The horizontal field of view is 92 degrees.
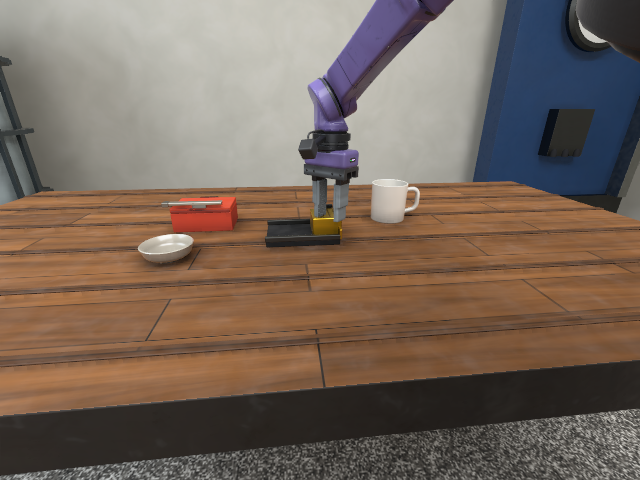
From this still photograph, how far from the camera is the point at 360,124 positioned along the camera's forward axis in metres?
2.799

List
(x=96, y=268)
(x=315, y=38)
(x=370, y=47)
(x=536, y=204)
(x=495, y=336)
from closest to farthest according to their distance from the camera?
(x=495, y=336) → (x=370, y=47) → (x=96, y=268) → (x=536, y=204) → (x=315, y=38)

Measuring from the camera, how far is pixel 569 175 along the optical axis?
2687 mm

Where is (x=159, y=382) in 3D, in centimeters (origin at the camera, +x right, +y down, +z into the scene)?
(-16.2, 14.4, 31.4)

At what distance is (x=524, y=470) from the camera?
3.183 ft

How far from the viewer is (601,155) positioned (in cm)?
264.8

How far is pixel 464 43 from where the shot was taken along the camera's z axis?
8.662 ft

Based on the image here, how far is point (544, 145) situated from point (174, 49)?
3035 mm

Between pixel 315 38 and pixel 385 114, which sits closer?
pixel 315 38

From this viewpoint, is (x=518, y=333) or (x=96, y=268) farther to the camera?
(x=96, y=268)

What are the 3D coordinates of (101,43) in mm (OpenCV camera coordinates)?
(-1663, -1495, 2371)

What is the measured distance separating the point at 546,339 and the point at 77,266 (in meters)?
0.722

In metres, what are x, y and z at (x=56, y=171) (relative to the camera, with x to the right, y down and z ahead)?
(-2.264, -0.589, 2.677)

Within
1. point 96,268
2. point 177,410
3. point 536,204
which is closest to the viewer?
point 177,410

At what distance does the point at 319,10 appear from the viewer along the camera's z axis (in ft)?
8.007

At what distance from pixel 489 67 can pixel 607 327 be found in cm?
306.1

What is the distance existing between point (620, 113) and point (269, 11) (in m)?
2.924

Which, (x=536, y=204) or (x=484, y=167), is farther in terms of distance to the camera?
(x=484, y=167)

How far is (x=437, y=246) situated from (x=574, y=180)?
2.918m

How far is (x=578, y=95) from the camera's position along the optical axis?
7.984ft

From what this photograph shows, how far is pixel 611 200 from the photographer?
9.124 feet

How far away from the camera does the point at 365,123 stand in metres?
2.801

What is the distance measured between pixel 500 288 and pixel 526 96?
259.8 centimetres
